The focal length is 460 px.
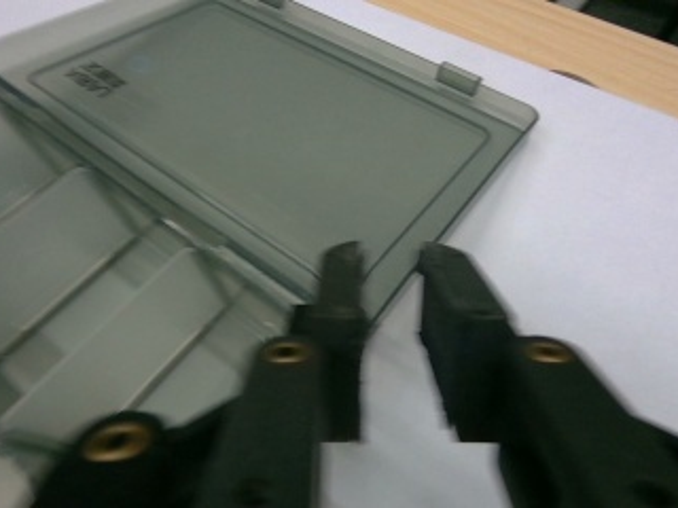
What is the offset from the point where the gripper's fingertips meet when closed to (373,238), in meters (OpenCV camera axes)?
(0.001, -0.012, 0.066)

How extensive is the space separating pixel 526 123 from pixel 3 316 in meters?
0.215

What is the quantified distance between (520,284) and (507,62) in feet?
0.405

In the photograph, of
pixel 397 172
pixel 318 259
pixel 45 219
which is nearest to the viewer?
pixel 45 219

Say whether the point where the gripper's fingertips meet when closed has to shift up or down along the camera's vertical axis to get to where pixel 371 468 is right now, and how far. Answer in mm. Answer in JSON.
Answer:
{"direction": "down", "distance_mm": 58}

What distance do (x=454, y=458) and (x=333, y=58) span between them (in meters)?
0.191

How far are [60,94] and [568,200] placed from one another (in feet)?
0.779

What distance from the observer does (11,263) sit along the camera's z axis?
142 mm

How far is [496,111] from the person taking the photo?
210 mm

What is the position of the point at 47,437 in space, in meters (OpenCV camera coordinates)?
(-0.070, 0.044, 0.113)

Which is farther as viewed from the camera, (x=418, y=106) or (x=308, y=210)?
(x=418, y=106)

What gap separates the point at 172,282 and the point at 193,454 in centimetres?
7.5

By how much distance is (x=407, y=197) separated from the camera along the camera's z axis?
18.8cm

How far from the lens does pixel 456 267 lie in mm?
92

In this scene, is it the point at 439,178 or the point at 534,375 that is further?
the point at 439,178

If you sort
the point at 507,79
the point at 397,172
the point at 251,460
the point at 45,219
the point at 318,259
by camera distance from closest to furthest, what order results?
the point at 251,460 < the point at 45,219 < the point at 318,259 < the point at 397,172 < the point at 507,79

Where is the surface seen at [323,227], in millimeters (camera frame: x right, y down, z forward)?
(-6, -10, 181)

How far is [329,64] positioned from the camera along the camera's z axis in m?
0.231

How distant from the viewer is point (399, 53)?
233 millimetres

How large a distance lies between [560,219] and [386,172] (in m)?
0.072

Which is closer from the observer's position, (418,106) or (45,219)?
(45,219)

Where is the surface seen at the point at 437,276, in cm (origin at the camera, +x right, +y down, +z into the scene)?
(1.9, 0.4, 8.9)

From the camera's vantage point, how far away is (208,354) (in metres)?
0.156

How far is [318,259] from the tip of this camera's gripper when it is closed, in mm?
65

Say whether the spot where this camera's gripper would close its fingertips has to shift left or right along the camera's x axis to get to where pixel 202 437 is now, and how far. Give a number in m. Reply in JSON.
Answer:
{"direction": "left", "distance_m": 0.032}

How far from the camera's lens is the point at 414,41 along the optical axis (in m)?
0.237

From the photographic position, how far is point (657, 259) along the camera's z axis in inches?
6.62
